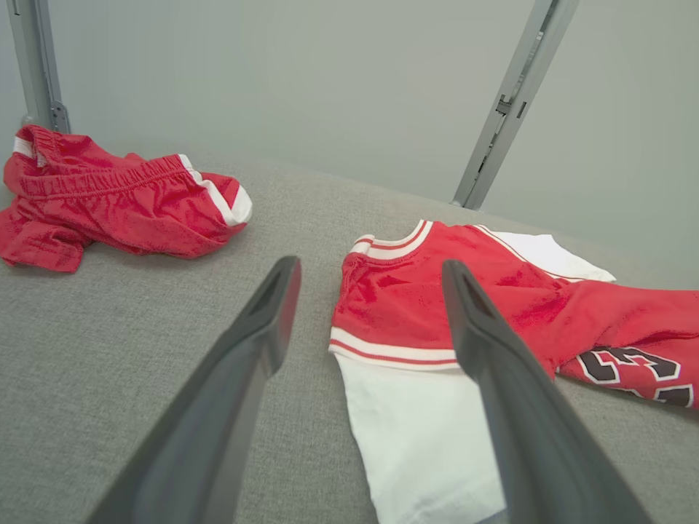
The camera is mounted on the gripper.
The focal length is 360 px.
Who is nearer to the camera, the spot at pixel column 383, row 78 or the spot at pixel column 80, row 464?
spot at pixel column 80, row 464
What is the depth value of the spot at pixel column 305, row 380 (cm)?
23.1
Of the spot at pixel column 24, row 339 and the spot at pixel column 424, row 156, which one is farther from the camera?
spot at pixel column 424, row 156
Please estimate how far the spot at pixel column 112, row 101 lies from the spot at pixel column 305, row 380. Answer in cm.
90.8
I want to know how far the spot at pixel column 112, row 101 is from the camera. Answer in cm.
81.9
How far is it from the spot at pixel column 424, row 156 over to the spot at pixel column 178, row 298 (cm)?
69.5
Quick one: depth of the spot at pixel column 178, row 298 (cm)?
25.8
